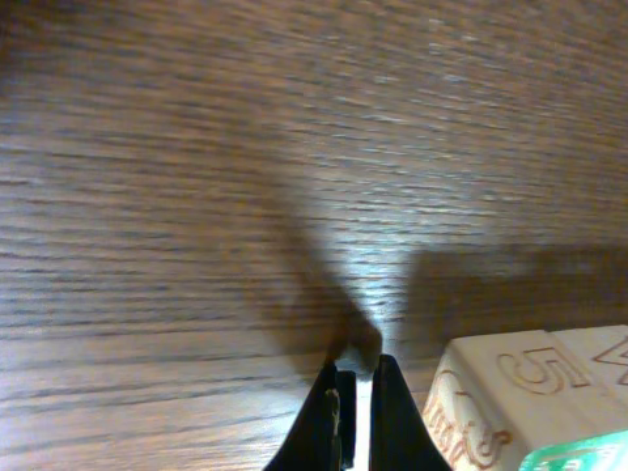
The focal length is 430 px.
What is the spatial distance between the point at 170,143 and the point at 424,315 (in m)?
0.064

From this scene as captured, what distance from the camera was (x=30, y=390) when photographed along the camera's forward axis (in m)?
0.080

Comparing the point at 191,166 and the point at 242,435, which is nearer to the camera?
the point at 191,166

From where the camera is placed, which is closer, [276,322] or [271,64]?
[271,64]

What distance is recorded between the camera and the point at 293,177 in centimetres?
7.3

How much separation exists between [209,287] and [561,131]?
0.074 m

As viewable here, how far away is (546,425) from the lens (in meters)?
0.080

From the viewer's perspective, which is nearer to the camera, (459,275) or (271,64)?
(271,64)

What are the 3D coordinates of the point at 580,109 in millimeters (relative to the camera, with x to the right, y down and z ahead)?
(52, -25, 79)

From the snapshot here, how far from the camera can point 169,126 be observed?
65 mm

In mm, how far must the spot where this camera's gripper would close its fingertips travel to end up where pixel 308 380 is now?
8

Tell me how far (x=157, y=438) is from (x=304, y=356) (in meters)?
0.036

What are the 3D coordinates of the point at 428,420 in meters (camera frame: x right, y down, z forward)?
(0.029, 0.046, 0.104)

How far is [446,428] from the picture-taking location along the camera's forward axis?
9.5 centimetres

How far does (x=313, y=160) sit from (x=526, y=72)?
41 mm

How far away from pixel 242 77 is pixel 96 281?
4.1 cm

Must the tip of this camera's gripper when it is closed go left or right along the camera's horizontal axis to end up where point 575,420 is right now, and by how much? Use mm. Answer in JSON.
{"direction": "right", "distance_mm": 47}

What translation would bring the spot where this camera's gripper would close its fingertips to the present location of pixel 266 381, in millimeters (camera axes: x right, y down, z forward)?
(-16, -2, -2)

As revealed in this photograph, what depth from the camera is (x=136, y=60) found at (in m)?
0.060

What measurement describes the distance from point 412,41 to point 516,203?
0.041m

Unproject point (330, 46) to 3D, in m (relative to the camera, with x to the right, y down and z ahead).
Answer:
(0.003, -0.029, 0.064)

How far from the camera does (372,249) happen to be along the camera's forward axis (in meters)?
0.083

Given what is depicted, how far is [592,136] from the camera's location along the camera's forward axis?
0.083 meters

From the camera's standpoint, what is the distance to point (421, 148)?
0.248 ft
